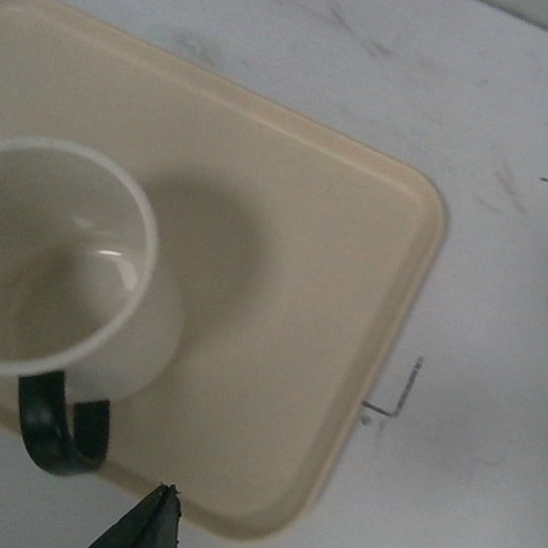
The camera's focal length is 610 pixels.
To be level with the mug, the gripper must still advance 20.2 cm.
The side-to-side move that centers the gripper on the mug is 17.0 cm to the left.
